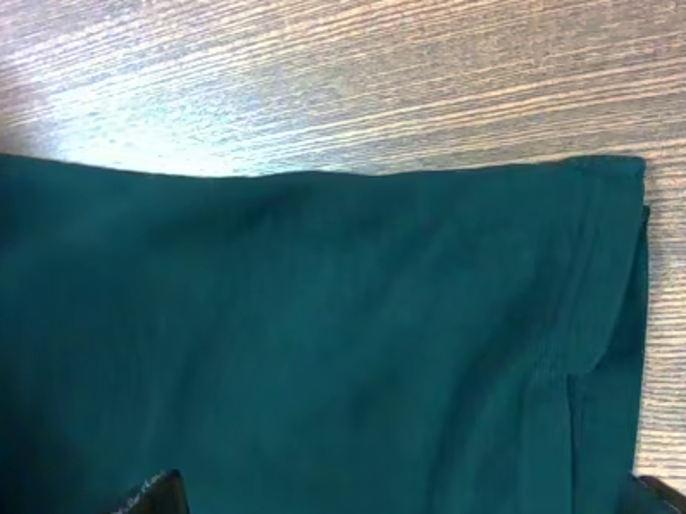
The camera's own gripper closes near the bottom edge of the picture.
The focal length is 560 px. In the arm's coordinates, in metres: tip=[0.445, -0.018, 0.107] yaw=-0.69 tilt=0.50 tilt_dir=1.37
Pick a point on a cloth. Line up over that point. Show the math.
Cloth: pixel (342, 340)
Where the gripper would land: (494, 392)
Gap right in the picture ≈ -0.061 m
Gap up in the picture ≈ 0.017 m
Picture right, in the arm's axes = (cos(yaw), sin(yaw)) = (cos(-0.69), sin(-0.69)) = (0.771, -0.637)
Picture up, in the arm's axes = (-sin(yaw), cos(yaw)) = (0.637, 0.771)
Move = gap right × picture right + gap up × picture up = -0.061 × (0.771, -0.637) + 0.017 × (0.637, 0.771) = (-0.036, 0.052) m
Goal = tip + move = (0.445, -0.018) + (-0.036, 0.052) = (0.409, 0.034) m
Distance to move = √((-0.036)² + 0.052²) = 0.063 m
Lined up already (within 0.02 m)? 0.063 ≥ 0.02, so no
